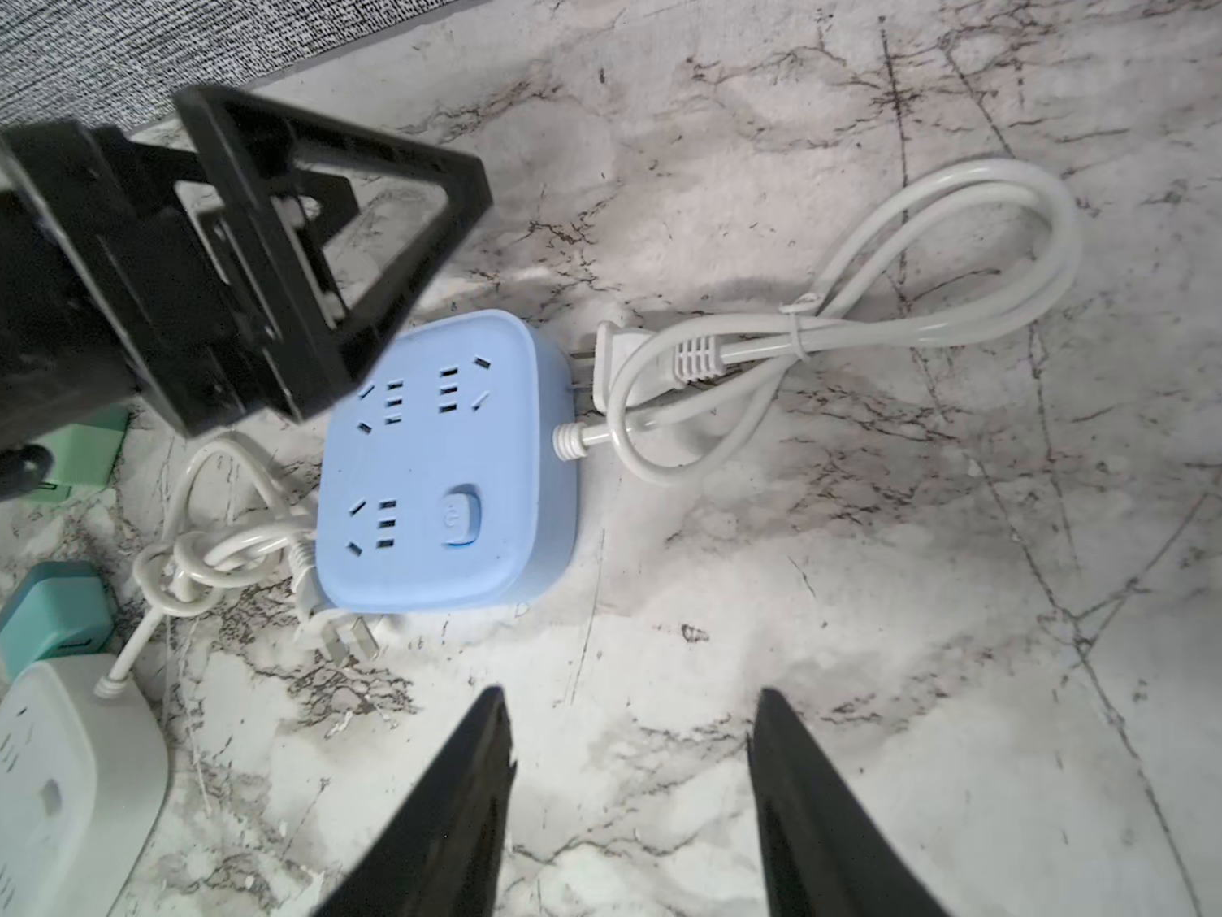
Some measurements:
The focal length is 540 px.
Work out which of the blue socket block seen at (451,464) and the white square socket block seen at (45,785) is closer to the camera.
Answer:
The blue socket block.
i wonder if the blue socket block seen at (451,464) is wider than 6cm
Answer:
Yes.
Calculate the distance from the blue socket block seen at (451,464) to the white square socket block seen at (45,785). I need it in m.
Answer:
0.229m.
